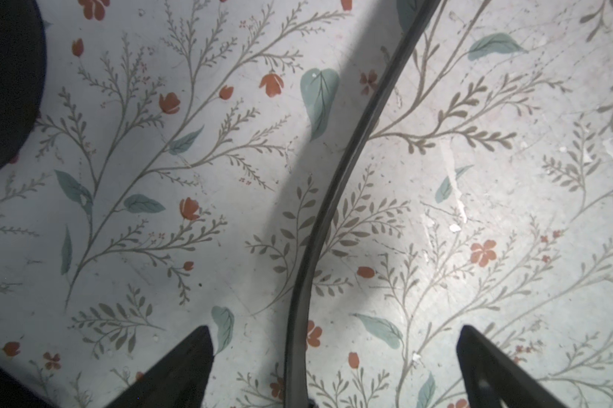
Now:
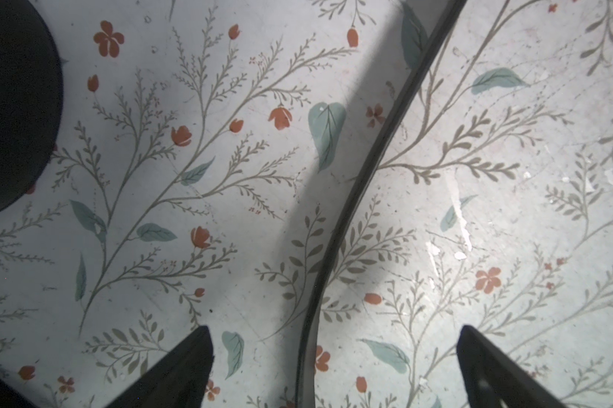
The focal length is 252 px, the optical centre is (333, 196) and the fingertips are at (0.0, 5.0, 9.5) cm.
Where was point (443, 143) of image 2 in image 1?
[438, 111]
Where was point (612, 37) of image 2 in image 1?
[612, 1]
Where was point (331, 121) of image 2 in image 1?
[323, 88]
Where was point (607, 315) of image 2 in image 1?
[603, 289]
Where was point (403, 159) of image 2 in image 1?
[398, 128]
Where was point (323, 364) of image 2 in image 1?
[315, 339]
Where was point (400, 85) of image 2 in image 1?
[395, 51]
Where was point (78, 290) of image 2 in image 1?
[64, 264]
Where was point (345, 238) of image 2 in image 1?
[337, 210]
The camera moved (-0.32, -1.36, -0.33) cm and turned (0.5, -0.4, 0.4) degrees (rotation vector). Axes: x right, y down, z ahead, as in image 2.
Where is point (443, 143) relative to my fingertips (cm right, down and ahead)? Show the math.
Match in image 1: (438, 111)
Lens distortion: small
With the camera's turn undone = (438, 111) rotated by (-0.5, 0.4, -0.4) degrees = (439, 112)
Disparity in y = 112 - 143 = -31 px
Pixels from centre = 112 - 196 = -84 px
Depth = (focal length × move down - pixels from centre × move ahead) / disparity = (252 × (-1.36) - (-84) × (-0.33)) / (-31) = (-342.72 - 27.72) / (-31) = -370.44 / (-31) = 11.9 cm
Right of the camera = (x - centre x) × depth / focal length = (443 - 333) × 11.9 / 252 = 5.2 cm
Down from the camera = (y - centre y) × depth / focal length = (143 - 196) × 11.9 / 252 = -2.5 cm
From the fingertips = (right, down, depth) - fingertips = (5.2, -2.5, 11.9) - (0.0, 5.0, 9.5) = (5.2, -7.5, 2.4) cm
Between the fingers? no
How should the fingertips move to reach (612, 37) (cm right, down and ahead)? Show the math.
Match in image 1: (612, 1)
Lens distortion: small
With the camera's turn undone = (612, 1) rotated by (-0.5, 0.4, -0.4) degrees = (613, 1)
Disparity in y = 1 - 37 = -36 px
Pixels from centre = 1 - 196 = -195 px
Depth = (focal length × move down - pixels from centre × move ahead) / disparity = (252 × (-1.36) - (-195) × (-0.33)) / (-36) = (-342.72 - 64.35) / (-36) = -407.07 / (-36) = 11.3 cm
Right of the camera ≈ 12.6 cm
Down from the camera ≈ -6.8 cm
From the fingertips = (right, down, depth) - fingertips = (12.6, -6.8, 11.3) - (0.0, 5.0, 9.5) = (12.6, -11.8, 1.8) cm
Between the fingers? no
